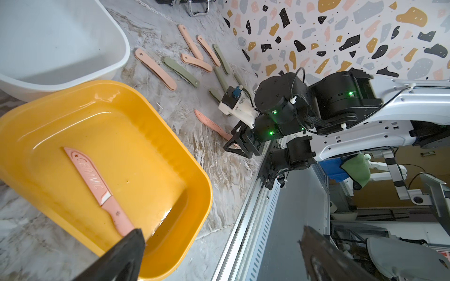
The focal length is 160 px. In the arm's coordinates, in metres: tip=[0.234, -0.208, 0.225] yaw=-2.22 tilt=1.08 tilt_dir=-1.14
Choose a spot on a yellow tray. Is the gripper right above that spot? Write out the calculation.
Yellow tray: at (97, 117)
Where the gripper would land: (130, 228)
Error right in the image: about -0.080 m
Error up in the image: about 0.147 m
Image right, in the arm's axes = (cos(yaw), sin(yaw)) = (cos(-2.22), sin(-2.22)) = (-0.605, -0.797)
Image up, in the arm's axes = (-sin(yaw), cos(yaw)) = (0.797, -0.605)
Move = error right * image right + error up * image up = -0.080 * (-0.605, -0.797) + 0.147 * (0.797, -0.605) = (0.166, -0.025) m
Target = tip + move = (0.234, -0.208) + (0.166, -0.025) = (0.400, -0.233) m
Length of the move = sqrt(0.166^2 + (-0.025)^2) = 0.168 m
Lined up (within 0.02 m)? 0.168 >= 0.02, so no
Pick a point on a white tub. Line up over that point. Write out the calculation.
White tub: at (64, 46)
Where the gripper would land: (130, 228)
Error right in the image: about -0.144 m
Error up in the image: about 0.238 m
Image right, in the arm's axes = (cos(yaw), sin(yaw)) = (cos(-2.22), sin(-2.22)) = (-0.605, -0.797)
Image up, in the arm's axes = (-sin(yaw), cos(yaw)) = (0.797, -0.605)
Move = error right * image right + error up * image up = -0.144 * (-0.605, -0.797) + 0.238 * (0.797, -0.605) = (0.277, -0.029) m
Target = tip + move = (0.234, -0.208) + (0.277, -0.029) = (0.511, -0.237) m
Length of the move = sqrt(0.277^2 + (-0.029)^2) = 0.279 m
Lined up to begin with (within 0.02 m)? 0.279 >= 0.02, so no
